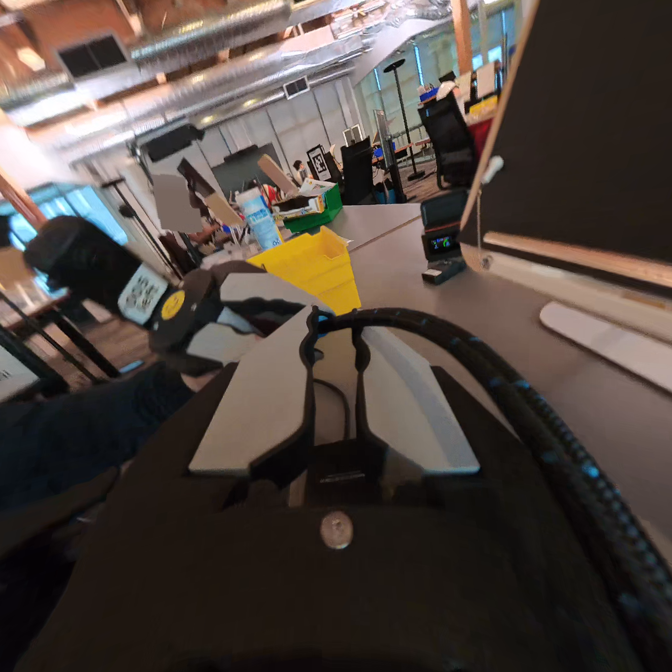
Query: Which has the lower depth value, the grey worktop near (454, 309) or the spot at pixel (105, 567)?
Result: the spot at pixel (105, 567)
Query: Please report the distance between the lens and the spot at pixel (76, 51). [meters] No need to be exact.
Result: 2.96 m
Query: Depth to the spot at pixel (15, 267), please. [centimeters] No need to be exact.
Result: 181 cm
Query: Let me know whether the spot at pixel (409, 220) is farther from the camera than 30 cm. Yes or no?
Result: yes
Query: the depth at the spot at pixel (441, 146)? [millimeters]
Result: 2328 mm
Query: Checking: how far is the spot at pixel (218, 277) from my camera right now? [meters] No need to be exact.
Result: 0.22 m
